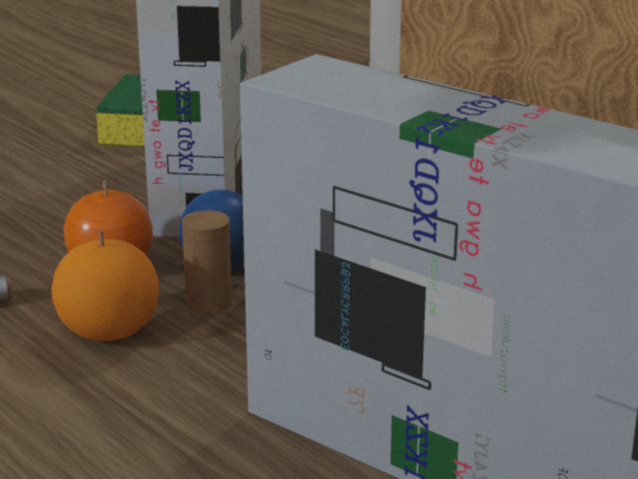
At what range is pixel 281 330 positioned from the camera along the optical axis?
2.341 ft

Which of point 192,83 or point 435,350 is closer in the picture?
point 435,350

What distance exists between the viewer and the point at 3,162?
1100 millimetres

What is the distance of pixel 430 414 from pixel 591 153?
16.4 centimetres

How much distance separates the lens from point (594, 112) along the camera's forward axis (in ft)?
2.314

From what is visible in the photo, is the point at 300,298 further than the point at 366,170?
Yes

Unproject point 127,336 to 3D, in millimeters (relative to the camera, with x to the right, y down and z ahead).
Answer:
(-119, 60, 820)

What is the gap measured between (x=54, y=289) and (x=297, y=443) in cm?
19.0

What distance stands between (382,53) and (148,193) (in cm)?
41.6

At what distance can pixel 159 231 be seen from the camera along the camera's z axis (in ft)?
3.167

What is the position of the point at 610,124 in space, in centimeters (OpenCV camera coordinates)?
(13.5, -5.3, 61.4)

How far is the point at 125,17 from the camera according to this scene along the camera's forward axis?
1.501 m

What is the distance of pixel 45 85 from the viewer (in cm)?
128.1

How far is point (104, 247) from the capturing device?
81.0 cm

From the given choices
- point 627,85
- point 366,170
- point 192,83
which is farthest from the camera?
point 192,83

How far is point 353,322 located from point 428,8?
204mm

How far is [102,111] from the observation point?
3.679 feet

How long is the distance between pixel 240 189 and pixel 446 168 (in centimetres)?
43.1

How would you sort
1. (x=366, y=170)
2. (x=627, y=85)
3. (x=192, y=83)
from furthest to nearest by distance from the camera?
(x=192, y=83) → (x=627, y=85) → (x=366, y=170)

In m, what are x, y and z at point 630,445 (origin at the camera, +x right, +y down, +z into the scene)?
(0.140, 0.092, 0.594)

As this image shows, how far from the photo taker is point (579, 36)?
698 mm

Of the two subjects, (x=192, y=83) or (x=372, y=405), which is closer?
(x=372, y=405)

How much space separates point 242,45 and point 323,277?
0.365 meters
